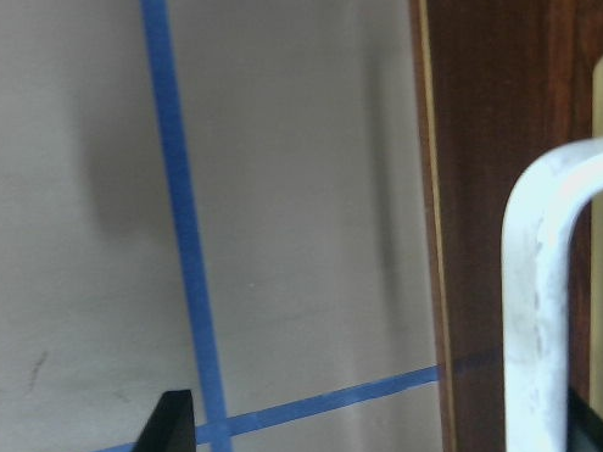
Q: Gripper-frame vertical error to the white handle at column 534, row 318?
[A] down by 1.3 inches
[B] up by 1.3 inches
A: [B] up by 1.3 inches
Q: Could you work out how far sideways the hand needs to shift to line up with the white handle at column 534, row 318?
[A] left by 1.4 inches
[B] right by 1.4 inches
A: [B] right by 1.4 inches
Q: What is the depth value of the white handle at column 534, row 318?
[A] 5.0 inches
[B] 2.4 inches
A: [A] 5.0 inches
